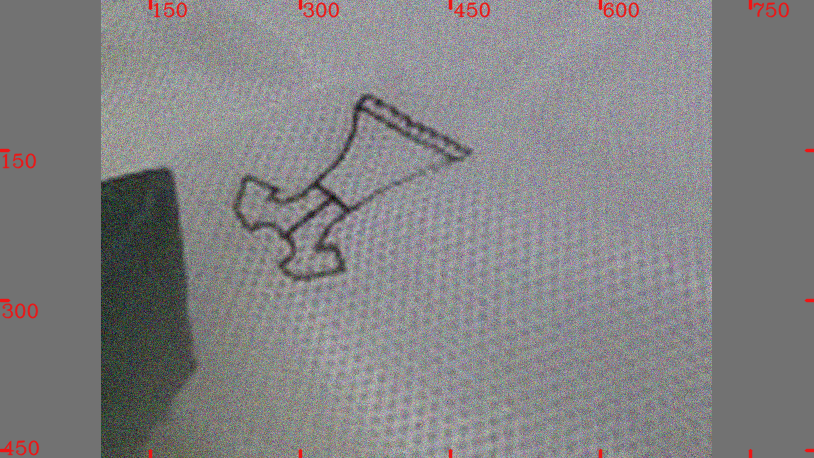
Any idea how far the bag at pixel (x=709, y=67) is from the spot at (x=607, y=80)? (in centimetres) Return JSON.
{"result_cm": 3.9}
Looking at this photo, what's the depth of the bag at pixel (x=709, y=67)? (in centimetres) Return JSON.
{"result_cm": 32.0}
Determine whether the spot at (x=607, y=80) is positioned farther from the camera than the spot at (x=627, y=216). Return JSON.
{"result": true}
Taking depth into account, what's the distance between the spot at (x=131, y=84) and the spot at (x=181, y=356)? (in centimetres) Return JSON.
{"result_cm": 27.6}
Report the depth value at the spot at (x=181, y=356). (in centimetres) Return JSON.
{"result_cm": 9.5}
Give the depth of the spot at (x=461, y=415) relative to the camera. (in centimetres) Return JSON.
{"result_cm": 23.8}
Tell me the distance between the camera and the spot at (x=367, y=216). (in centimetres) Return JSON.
{"result_cm": 28.7}
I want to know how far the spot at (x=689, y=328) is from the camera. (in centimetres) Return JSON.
{"result_cm": 24.1}
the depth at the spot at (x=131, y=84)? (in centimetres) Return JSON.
{"result_cm": 35.0}
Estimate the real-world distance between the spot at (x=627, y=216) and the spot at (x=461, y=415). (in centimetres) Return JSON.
{"result_cm": 8.1}
